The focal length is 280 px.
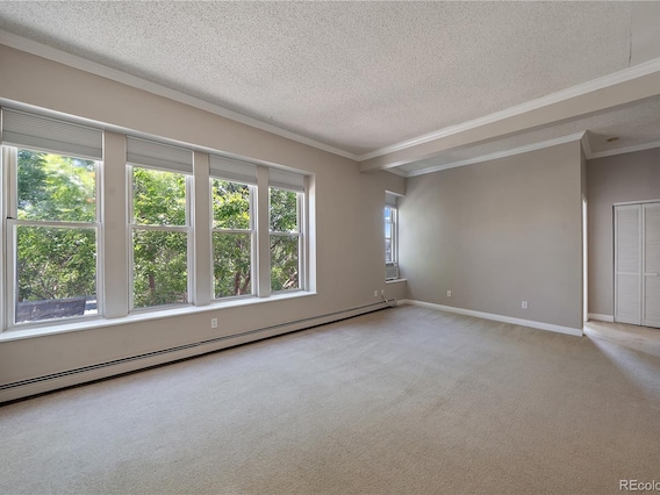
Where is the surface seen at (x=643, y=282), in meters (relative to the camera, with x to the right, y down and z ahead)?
(5.05, 0.57, 4.65)

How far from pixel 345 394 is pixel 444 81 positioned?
312cm

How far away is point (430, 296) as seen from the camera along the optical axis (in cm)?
589

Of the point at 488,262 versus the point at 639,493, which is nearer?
the point at 639,493

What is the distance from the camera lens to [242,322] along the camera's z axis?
3571 millimetres

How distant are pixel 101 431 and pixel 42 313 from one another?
1.39 meters

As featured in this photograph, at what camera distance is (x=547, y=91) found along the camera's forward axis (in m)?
3.02

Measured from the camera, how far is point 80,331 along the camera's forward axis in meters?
2.46

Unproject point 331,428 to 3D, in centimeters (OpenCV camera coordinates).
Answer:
(1, 125, 193)

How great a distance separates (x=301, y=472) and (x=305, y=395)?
802 millimetres

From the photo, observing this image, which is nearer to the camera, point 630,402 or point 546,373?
point 630,402

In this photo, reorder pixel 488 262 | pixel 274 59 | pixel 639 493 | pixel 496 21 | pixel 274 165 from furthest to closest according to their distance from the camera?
pixel 488 262 > pixel 274 165 > pixel 274 59 > pixel 496 21 > pixel 639 493

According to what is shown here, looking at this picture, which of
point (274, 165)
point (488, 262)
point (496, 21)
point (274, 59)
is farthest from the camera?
point (488, 262)

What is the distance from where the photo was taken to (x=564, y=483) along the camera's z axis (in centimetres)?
149

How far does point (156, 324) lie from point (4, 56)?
2.56 m

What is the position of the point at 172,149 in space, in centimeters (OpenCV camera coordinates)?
(-182, -113, 316)

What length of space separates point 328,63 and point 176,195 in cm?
223

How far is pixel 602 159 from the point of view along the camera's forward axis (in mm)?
4997

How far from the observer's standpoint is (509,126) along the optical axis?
3430 mm

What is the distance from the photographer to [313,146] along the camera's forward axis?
445cm

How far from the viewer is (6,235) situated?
2271mm

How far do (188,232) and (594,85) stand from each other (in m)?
4.60

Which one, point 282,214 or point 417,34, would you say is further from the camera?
point 282,214
